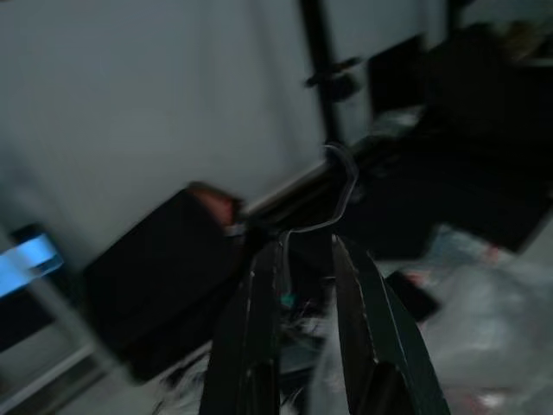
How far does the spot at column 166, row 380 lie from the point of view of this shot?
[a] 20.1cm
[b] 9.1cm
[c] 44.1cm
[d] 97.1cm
d
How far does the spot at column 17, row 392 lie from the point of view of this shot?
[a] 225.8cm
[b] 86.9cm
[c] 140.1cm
b
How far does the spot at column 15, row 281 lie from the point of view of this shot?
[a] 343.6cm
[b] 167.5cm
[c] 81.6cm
c
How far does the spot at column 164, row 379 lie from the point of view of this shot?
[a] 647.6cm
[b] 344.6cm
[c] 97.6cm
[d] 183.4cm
c
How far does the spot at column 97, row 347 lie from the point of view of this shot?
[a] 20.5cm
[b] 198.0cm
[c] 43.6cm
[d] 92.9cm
d
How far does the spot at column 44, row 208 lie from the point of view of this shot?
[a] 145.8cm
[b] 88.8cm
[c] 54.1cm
b
